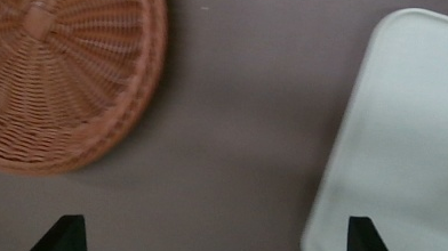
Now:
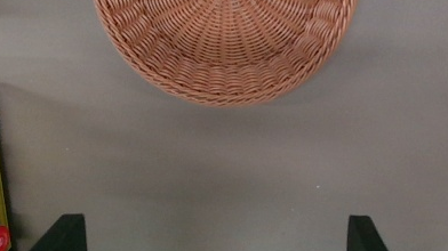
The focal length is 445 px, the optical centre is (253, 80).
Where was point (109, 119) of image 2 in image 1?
out of view
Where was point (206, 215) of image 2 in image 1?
out of view
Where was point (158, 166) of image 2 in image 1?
out of view
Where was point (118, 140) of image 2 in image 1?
out of view
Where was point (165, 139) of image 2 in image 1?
out of view
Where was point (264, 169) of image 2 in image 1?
out of view
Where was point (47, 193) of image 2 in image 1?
out of view
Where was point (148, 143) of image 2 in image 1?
out of view
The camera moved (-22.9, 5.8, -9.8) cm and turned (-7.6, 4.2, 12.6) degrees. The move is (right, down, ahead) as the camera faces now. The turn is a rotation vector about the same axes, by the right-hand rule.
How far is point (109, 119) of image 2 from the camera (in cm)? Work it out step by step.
Match in image 1: out of view, so can't triangulate
Depth ≈ 59.4 cm
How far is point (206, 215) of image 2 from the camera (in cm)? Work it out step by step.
Match in image 1: out of view, so can't triangulate
Depth ≈ 62.5 cm
